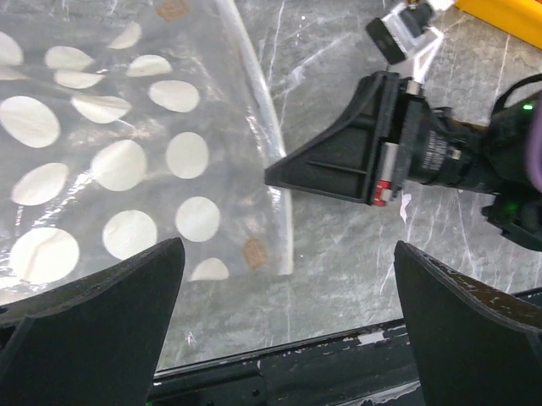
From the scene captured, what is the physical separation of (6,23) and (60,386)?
1.067 ft

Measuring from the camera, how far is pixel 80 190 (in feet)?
1.003

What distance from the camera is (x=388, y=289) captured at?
0.379 m

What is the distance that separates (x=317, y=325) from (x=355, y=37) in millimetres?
303

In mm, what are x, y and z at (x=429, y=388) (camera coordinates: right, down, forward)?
(47, 55, 103)

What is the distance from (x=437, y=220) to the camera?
40.2 centimetres

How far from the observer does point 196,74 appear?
1.106 feet

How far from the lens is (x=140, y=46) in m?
0.325

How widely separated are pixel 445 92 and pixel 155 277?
1.351ft

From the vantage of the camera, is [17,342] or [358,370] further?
[358,370]

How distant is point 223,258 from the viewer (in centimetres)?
33.4

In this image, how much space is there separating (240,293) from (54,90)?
228mm

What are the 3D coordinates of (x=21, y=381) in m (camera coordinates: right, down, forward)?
(-0.044, 0.032, 0.068)

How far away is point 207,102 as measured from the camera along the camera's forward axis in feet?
1.109

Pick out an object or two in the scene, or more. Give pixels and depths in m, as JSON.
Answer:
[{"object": "bag", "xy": [97, 161], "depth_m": 0.311}]

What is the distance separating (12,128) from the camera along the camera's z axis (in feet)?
0.971

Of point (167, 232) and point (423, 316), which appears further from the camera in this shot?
point (167, 232)

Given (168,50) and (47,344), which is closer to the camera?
(47,344)
